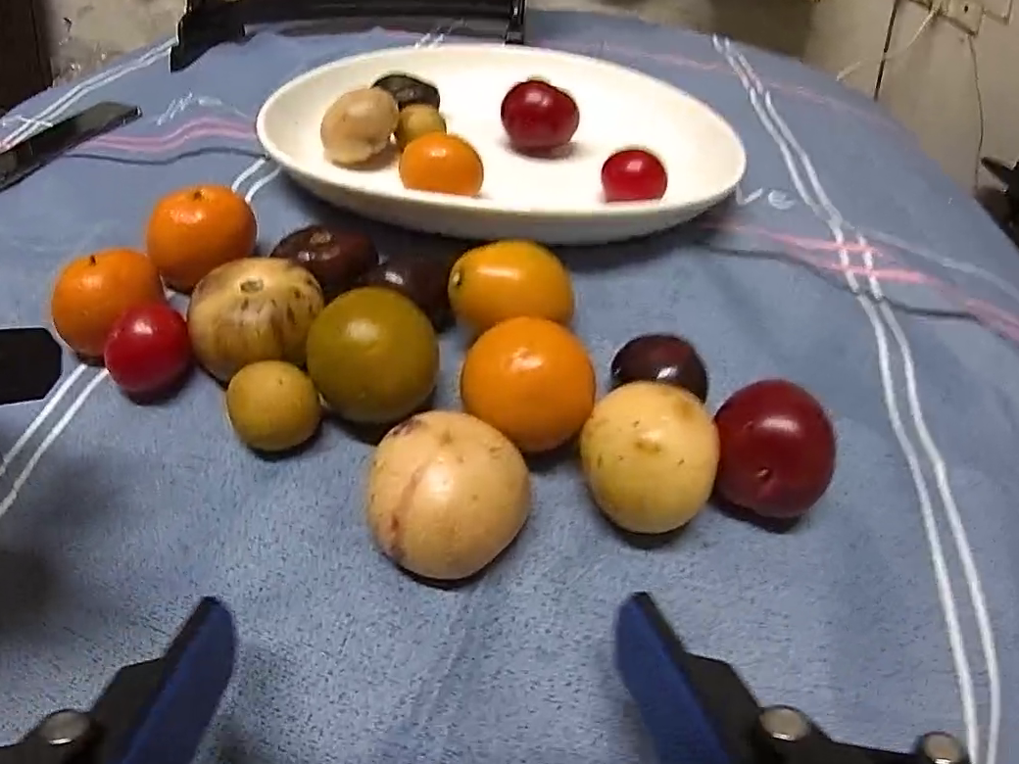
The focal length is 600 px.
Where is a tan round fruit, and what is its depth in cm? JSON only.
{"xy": [650, 440], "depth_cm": 13.3}
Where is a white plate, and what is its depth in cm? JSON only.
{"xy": [699, 157], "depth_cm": 27.2}
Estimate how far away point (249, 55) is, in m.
0.46
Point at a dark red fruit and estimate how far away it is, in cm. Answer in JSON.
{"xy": [775, 431], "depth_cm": 13.7}
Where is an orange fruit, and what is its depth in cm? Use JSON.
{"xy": [530, 383], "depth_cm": 15.1}
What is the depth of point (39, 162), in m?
0.34
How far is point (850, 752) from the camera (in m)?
0.06
